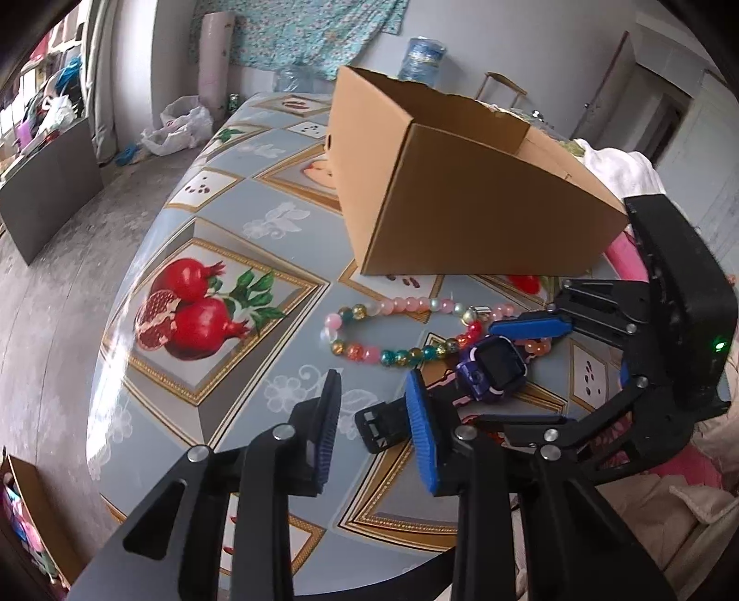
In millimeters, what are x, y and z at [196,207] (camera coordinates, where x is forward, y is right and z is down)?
(194, -144, -86)

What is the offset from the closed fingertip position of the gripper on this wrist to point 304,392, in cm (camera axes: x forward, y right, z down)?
(0.8, -3.3, 0.7)

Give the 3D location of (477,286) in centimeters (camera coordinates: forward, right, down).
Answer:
(21.4, 8.6, -1.9)

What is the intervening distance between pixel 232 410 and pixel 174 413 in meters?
0.033

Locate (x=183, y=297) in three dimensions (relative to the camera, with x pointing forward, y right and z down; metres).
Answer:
(0.148, -0.115, -0.008)

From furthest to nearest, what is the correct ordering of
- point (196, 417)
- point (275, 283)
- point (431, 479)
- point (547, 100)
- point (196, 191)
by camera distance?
point (547, 100) → point (196, 191) → point (275, 283) → point (196, 417) → point (431, 479)

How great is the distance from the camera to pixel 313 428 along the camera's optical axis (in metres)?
0.079

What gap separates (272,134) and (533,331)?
35.8cm

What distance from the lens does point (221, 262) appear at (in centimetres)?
16.9

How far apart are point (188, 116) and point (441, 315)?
61.11 inches

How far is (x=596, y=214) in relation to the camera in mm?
175

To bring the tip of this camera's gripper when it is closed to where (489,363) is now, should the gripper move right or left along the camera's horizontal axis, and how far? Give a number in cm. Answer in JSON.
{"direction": "right", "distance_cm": 7.2}

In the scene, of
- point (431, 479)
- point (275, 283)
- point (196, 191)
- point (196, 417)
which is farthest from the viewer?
point (196, 191)

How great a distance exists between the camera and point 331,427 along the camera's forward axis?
0.292 feet

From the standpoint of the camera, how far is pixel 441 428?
0.263ft

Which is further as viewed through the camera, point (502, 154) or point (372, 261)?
point (372, 261)

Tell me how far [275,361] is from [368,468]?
73 millimetres

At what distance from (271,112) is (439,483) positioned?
0.495 meters

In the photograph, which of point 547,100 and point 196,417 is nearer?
point 196,417

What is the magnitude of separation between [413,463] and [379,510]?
0.031 meters

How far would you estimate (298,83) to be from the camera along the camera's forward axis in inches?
48.61

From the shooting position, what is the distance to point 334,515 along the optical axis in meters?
0.111

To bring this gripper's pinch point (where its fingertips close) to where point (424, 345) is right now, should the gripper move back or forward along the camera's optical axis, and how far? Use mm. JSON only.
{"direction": "forward", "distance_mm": 41}

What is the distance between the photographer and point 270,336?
0.494 ft

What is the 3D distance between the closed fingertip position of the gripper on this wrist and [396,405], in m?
0.022

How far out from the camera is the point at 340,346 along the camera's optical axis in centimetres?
15.4

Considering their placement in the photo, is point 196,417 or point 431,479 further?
point 196,417
